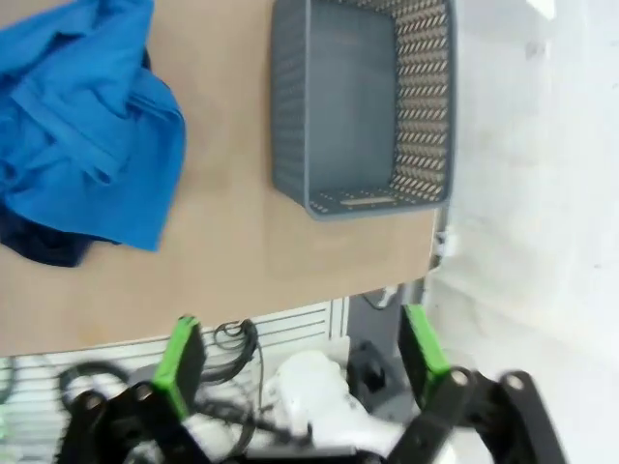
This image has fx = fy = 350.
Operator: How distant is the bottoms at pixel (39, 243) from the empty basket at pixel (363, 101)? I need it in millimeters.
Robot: 484 mm
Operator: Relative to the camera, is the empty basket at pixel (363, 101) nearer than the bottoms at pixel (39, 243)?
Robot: No
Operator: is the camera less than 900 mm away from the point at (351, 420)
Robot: Yes
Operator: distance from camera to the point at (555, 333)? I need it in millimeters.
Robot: 1238 mm
